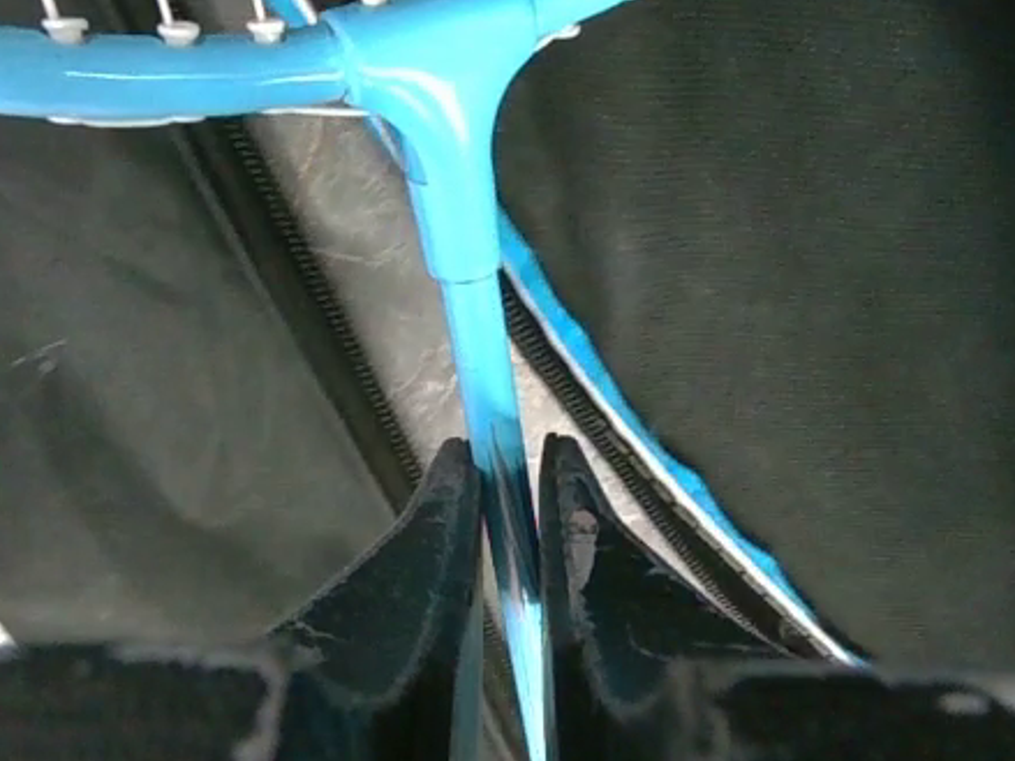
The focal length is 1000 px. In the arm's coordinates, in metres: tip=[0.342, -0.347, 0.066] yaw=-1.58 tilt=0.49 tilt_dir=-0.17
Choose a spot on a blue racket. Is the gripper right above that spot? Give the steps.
Blue racket: at (412, 58)
Spot straight below the gripper: (493, 323)
Gap right in the picture ≈ -0.011 m
Gap up in the picture ≈ 0.062 m
Picture right, in the arm's axes = (cos(yaw), sin(yaw)) = (cos(-1.58), sin(-1.58)) = (-0.009, -1.000)
Picture up, in the arm's axes = (-sin(yaw), cos(yaw)) = (1.000, -0.009)
Move = gap right × picture right + gap up × picture up = -0.011 × (-0.009, -1.000) + 0.062 × (1.000, -0.009) = (0.062, 0.010) m
Target = tip + move = (0.342, -0.347) + (0.062, 0.010) = (0.404, -0.337) m
Length of the move = √(0.062² + 0.010²) = 0.063 m
Lined up (within 0.02 m)? 0.063 ≥ 0.02, so no
